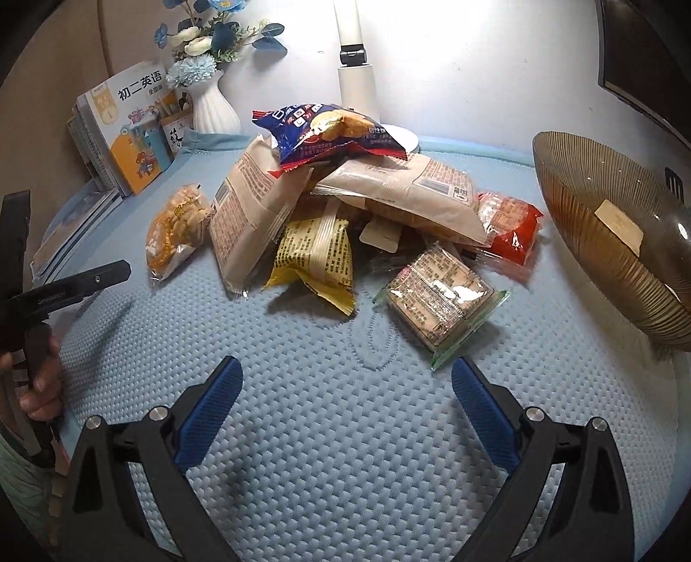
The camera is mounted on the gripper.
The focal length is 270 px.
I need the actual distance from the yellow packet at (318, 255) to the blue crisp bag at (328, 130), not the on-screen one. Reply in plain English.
I'd say 8.2cm.
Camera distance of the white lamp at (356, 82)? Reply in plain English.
26.1cm.
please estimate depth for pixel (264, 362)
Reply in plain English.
Pixel (264, 362) sits about 14.4cm away.
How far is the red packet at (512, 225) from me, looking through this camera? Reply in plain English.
Somewhere near 15.4cm.
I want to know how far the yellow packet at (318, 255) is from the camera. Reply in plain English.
14.7cm.
